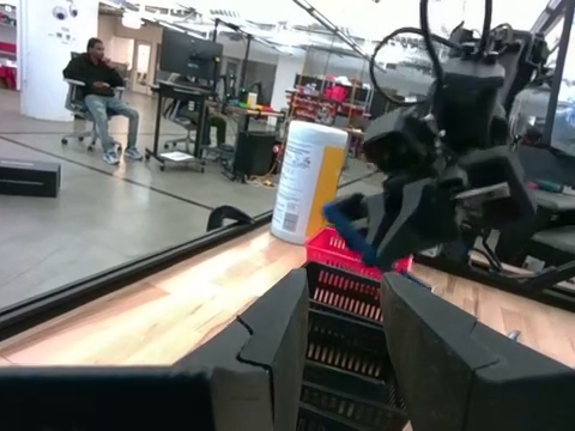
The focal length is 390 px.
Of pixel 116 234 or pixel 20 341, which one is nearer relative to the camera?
pixel 20 341

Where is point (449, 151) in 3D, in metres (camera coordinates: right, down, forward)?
(0.123, -0.049, 0.288)

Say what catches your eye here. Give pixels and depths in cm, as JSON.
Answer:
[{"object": "canister", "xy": [307, 180], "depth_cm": 64.9}]

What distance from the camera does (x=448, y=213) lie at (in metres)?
0.271

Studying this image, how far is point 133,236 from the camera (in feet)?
7.415

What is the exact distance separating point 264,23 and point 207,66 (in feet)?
3.752

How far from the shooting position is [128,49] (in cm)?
438.0

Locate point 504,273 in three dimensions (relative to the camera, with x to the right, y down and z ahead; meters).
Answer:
(0.396, 0.106, 0.680)

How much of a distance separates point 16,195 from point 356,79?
3.276m

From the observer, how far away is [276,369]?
2.43 inches

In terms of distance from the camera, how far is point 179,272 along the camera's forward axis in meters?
0.502

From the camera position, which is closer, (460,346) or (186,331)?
(460,346)

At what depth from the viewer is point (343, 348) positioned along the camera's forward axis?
1.194 feet

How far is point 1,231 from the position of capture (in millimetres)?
2078

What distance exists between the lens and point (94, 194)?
2.736m

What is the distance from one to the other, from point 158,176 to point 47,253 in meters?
1.446

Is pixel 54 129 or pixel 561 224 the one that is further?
pixel 54 129

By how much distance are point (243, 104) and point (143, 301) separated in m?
3.717
